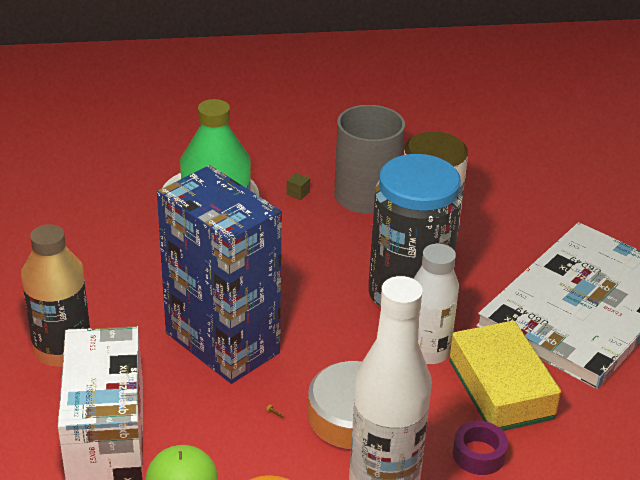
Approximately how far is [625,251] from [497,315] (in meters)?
0.184

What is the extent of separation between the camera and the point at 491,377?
110.4cm

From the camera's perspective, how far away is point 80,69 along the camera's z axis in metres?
1.592

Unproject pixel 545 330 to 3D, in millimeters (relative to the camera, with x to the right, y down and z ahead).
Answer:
(221, 89, 1188)

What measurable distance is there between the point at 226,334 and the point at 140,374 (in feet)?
0.279

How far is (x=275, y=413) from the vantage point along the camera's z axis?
1.107m

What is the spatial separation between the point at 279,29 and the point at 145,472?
0.805 metres

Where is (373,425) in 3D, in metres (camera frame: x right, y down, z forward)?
(0.042, 0.146, 0.951)

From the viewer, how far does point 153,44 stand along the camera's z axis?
64.98 inches

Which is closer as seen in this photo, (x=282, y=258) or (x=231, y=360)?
(x=231, y=360)

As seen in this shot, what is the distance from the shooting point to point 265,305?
111.9cm

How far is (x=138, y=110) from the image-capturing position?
151.7cm

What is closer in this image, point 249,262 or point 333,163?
point 249,262

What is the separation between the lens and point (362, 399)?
0.946 meters

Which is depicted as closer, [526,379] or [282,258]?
[526,379]

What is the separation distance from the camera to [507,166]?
1.443 meters

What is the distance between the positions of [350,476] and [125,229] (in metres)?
0.441
